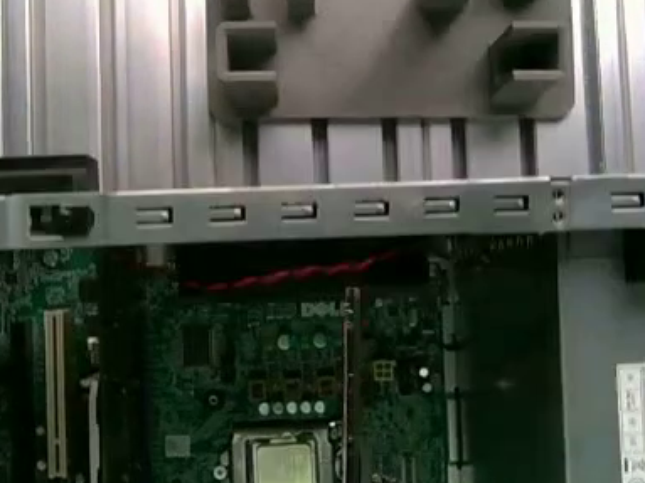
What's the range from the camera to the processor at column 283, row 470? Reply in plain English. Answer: I'd estimate 0.349 m.
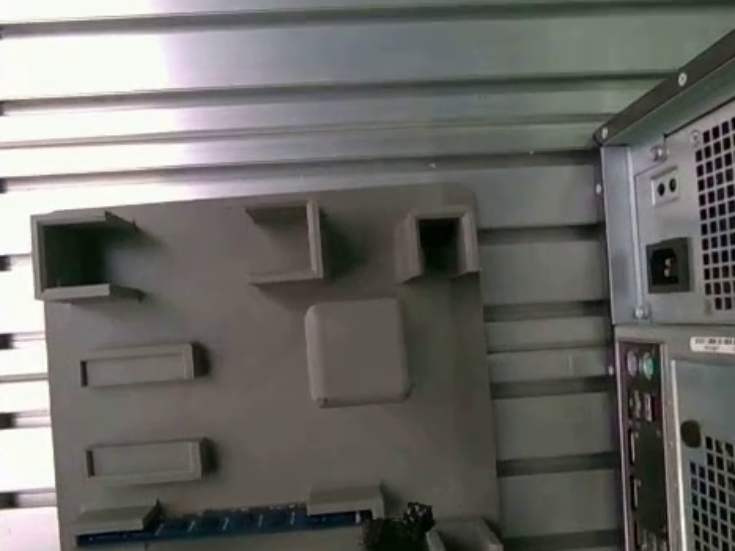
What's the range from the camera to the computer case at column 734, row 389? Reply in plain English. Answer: I'd estimate 0.220 m.
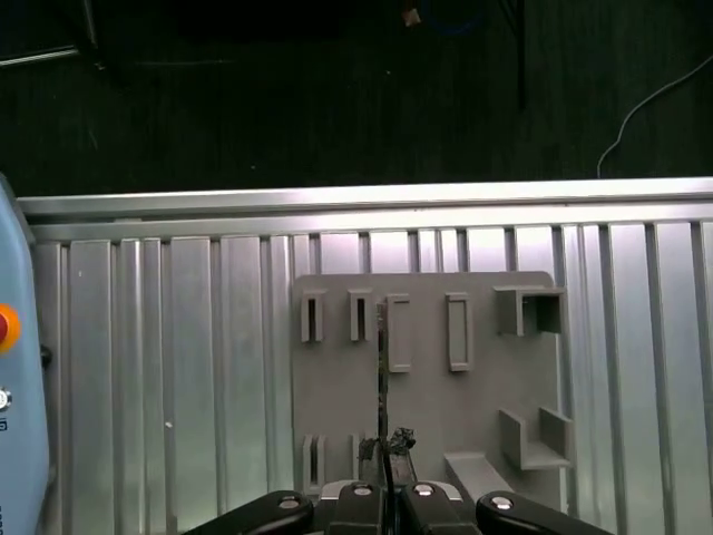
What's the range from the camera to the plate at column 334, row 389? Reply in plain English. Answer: I'd estimate 0.342 m.
